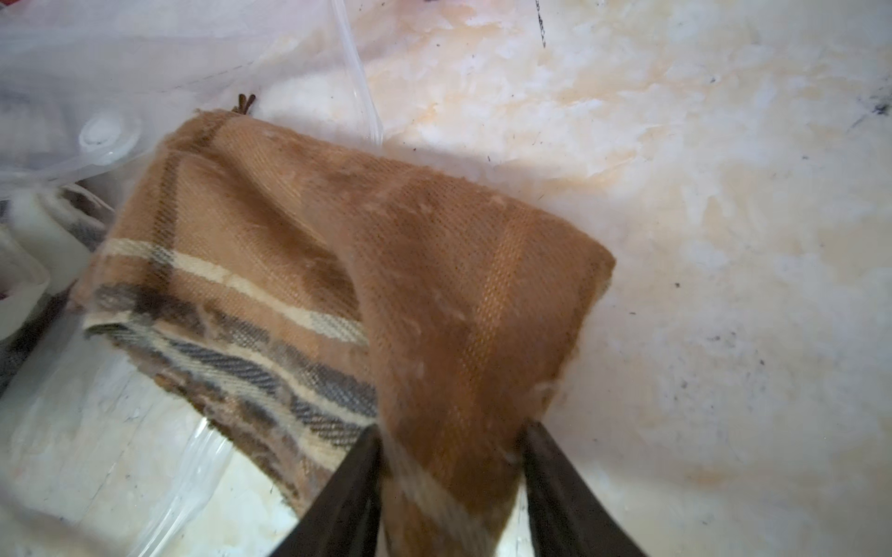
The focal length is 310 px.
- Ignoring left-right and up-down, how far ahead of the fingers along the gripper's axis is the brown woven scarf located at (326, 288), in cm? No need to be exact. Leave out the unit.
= 4
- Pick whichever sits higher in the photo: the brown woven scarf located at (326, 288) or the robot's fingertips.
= the brown woven scarf located at (326, 288)
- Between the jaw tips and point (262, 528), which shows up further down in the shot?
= point (262, 528)
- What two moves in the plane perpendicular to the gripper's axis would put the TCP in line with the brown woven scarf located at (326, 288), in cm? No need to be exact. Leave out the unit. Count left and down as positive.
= +5, -3
